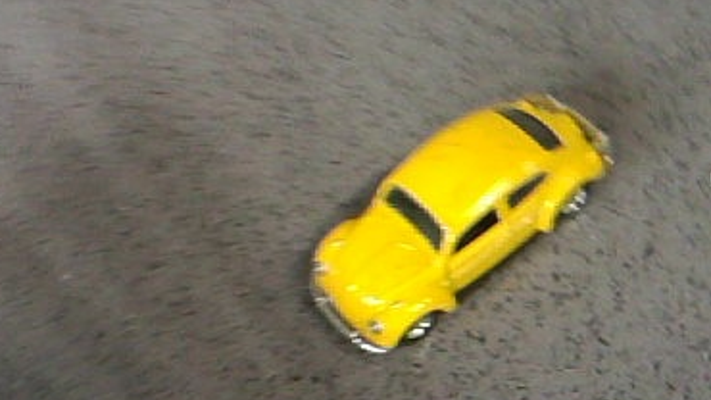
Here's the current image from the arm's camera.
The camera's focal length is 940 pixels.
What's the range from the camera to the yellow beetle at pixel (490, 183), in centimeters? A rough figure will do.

Approximately 32 cm.

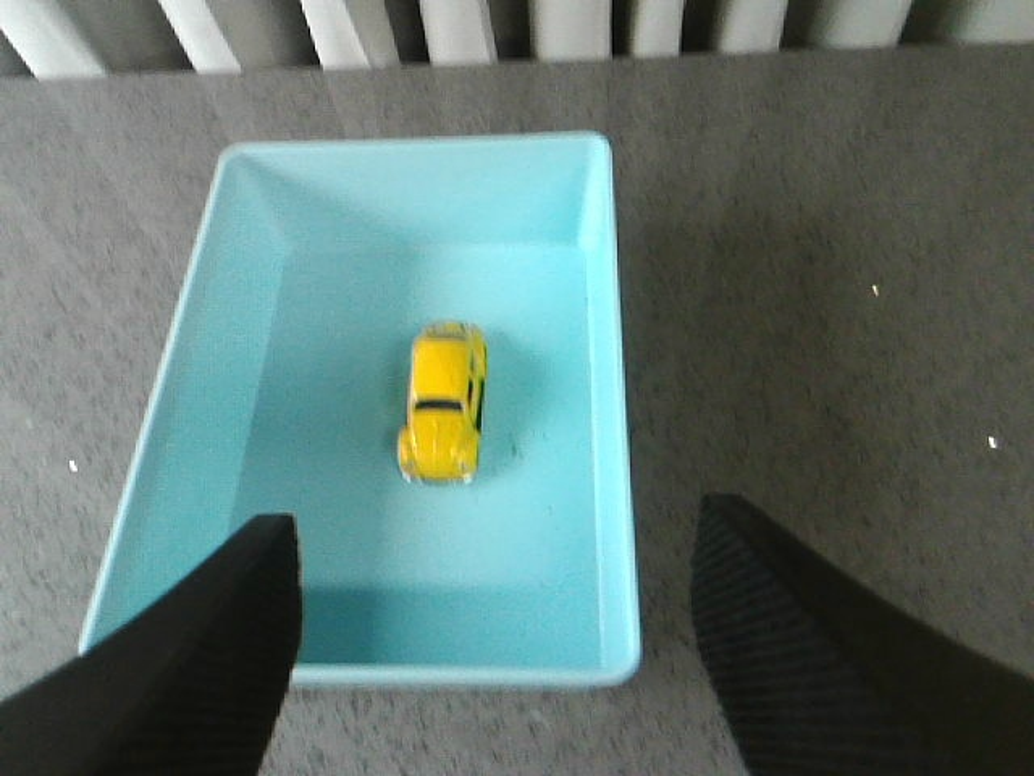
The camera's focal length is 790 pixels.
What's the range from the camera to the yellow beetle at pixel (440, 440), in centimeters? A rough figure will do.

Approximately 45 cm.

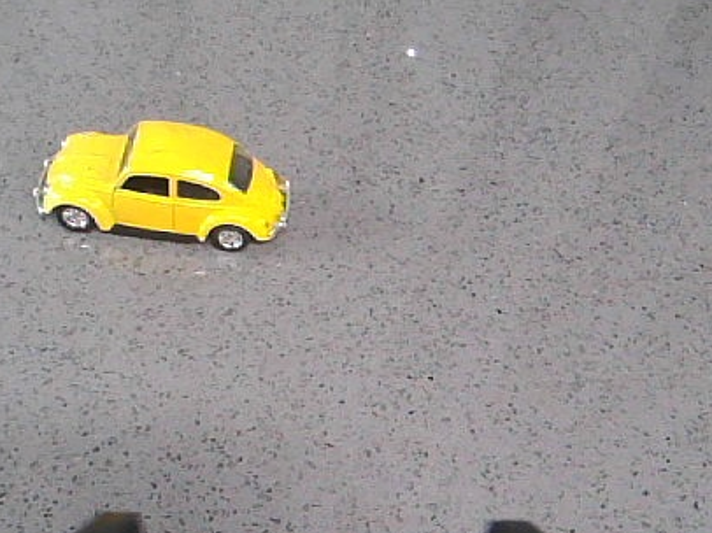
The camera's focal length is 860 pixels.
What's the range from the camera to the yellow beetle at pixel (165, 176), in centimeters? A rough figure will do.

Approximately 36 cm.

